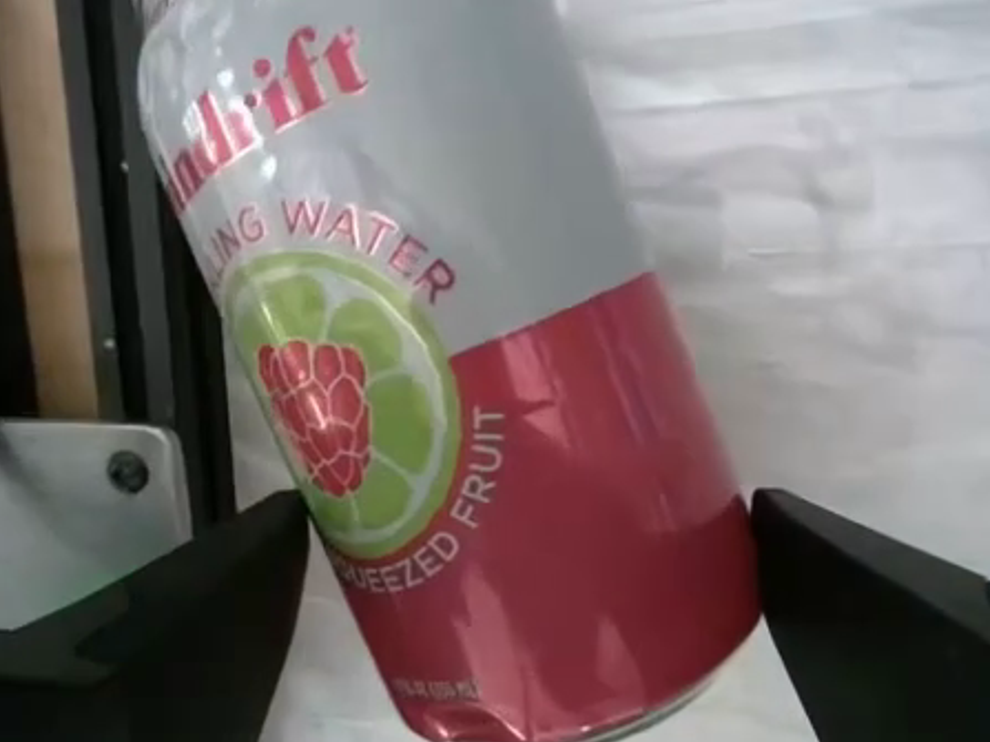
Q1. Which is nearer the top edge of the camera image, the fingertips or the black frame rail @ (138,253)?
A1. The black frame rail @ (138,253) is closer to the top edge than the fingertips.

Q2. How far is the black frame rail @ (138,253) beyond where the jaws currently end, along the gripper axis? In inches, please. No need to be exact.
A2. About 2 inches.

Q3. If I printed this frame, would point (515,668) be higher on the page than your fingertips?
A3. No.

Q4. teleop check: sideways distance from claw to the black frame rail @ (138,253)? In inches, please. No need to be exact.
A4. I'd say 3 inches left.

